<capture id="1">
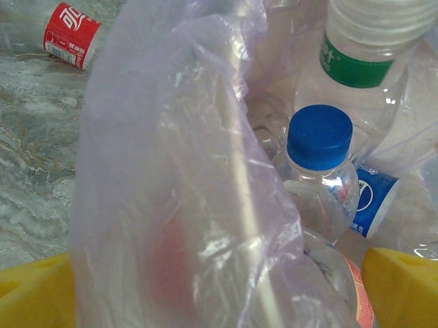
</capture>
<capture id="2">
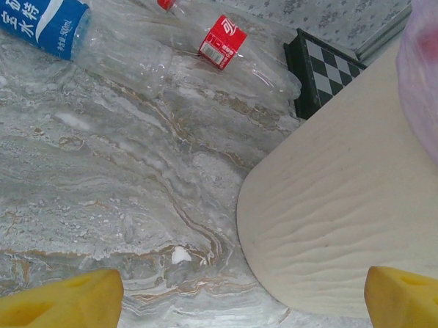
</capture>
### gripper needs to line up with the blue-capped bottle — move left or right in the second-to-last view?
right

